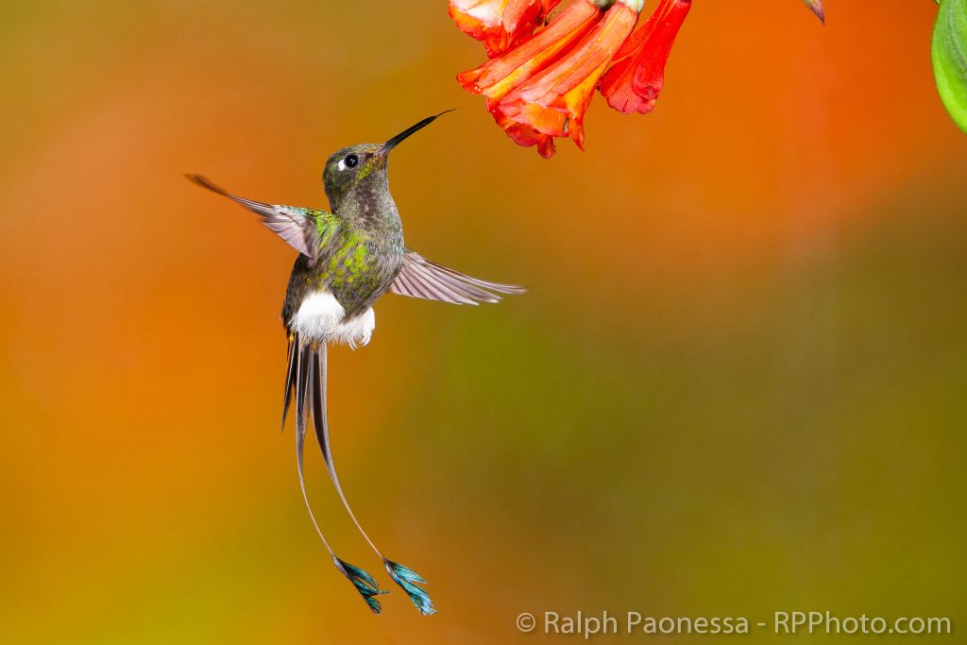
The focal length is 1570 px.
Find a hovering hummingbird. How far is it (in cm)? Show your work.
Pixel: (347, 304)
Endpoints: (350, 149), (373, 609)
Span in pixels = √((373 − 350)² + (609 − 149)²) = 461 px
Physical span ≈ 8.7 cm
Distance = focal length × physical span / span in pixels = 1570 × 8.7 / 461 = 29.6 cm
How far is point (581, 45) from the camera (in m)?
0.231
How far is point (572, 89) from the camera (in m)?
0.223
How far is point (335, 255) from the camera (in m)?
0.296
